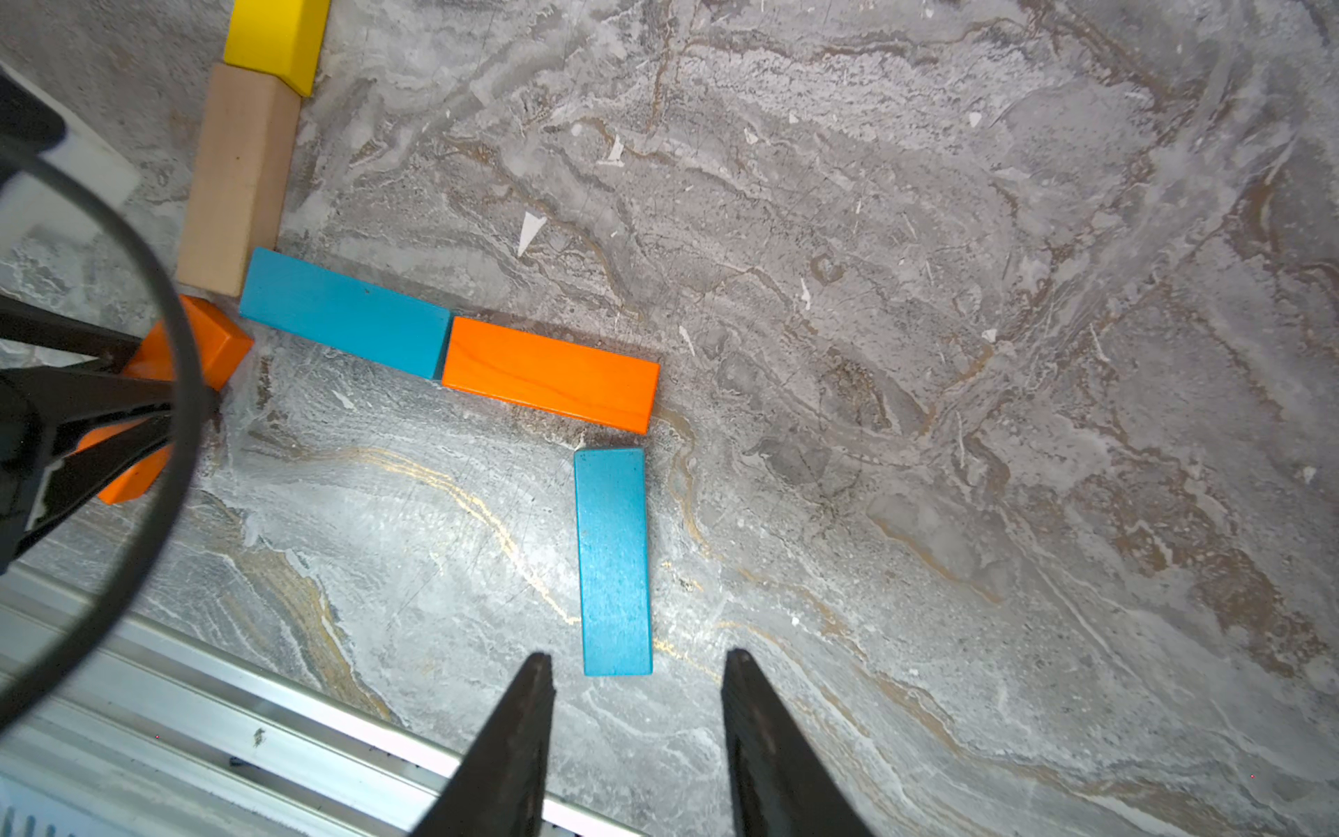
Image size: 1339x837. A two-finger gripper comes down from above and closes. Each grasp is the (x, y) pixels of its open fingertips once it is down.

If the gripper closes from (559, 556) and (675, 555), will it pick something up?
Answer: Yes

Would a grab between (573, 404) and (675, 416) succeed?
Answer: No

